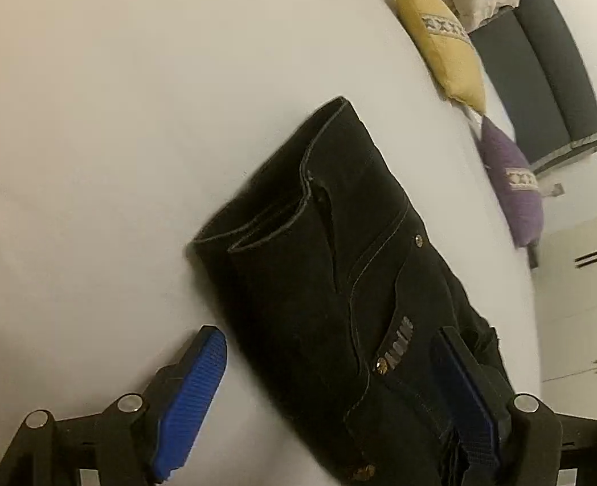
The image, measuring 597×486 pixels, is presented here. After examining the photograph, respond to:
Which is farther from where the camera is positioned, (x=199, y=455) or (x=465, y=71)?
(x=465, y=71)

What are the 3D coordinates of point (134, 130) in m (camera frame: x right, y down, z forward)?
(-0.094, -0.063, 0.181)

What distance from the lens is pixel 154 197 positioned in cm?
18.0

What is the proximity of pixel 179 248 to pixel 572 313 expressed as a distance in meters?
2.371

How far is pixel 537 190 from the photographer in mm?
1000

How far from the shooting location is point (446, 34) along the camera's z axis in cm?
78.9

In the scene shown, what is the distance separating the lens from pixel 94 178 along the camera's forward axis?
156mm

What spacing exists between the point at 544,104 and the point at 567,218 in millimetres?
945

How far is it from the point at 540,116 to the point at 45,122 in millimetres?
2259

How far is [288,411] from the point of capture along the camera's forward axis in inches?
7.79

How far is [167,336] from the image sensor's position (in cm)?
16.2

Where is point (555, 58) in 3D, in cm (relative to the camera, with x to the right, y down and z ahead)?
(144.7, -107.5, 145.3)

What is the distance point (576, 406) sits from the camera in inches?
49.18

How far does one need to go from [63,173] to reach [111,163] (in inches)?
1.10

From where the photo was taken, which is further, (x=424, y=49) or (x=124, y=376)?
(x=424, y=49)

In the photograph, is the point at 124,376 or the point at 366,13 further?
the point at 366,13

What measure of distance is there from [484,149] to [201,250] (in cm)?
112.1

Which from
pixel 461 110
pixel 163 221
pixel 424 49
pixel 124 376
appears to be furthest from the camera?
pixel 461 110

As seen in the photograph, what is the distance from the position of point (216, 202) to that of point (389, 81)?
46.6cm

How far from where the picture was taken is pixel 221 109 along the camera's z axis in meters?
0.237

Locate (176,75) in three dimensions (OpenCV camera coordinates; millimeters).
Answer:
(-85, -113, 215)

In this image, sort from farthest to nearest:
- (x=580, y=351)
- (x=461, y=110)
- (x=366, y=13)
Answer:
1. (x=580, y=351)
2. (x=461, y=110)
3. (x=366, y=13)

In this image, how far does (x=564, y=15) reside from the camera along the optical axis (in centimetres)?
137.7
